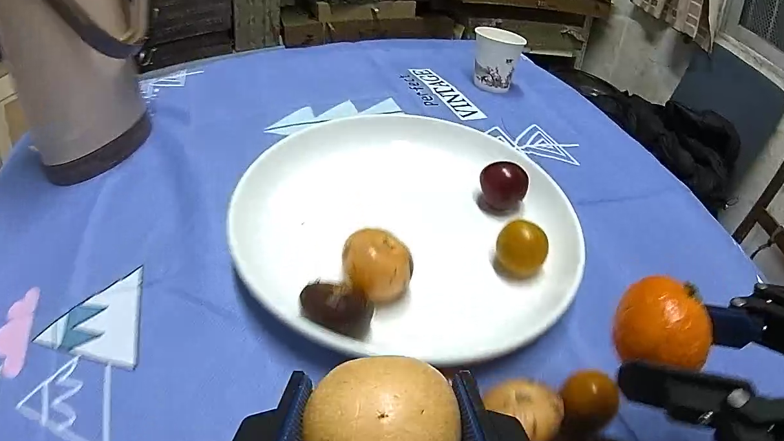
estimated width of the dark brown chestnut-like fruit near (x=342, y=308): 26 millimeters
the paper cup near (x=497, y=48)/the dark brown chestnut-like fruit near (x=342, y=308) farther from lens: The paper cup
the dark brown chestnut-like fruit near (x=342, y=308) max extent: 41 millimeters
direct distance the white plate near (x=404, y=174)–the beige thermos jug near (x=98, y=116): 338 millimeters
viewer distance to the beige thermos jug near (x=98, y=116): 322 millimeters
